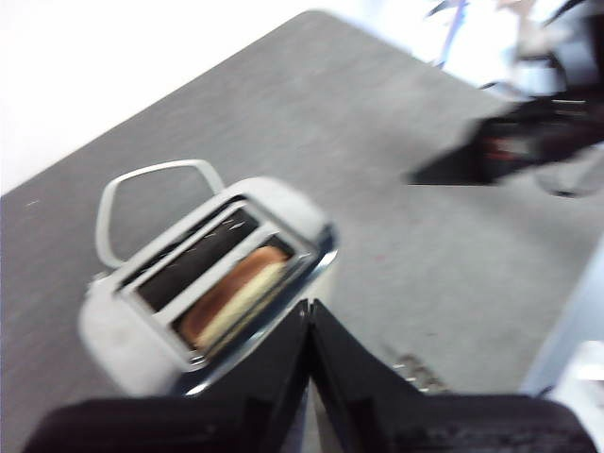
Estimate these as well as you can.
### Where along the depth axis is the bread, counting from the camera?
About 0.398 m from the camera.

### longest dimension the bread
About 0.124 m, I think.

